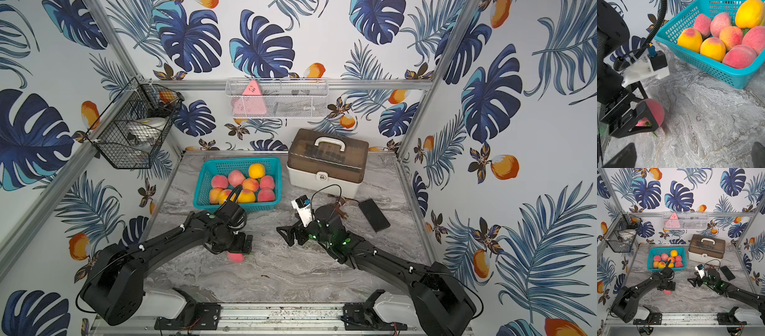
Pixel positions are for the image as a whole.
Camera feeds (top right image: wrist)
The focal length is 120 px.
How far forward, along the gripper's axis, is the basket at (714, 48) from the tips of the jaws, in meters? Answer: 0.251 m.
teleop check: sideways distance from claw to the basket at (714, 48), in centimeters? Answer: Right 4.8 cm.
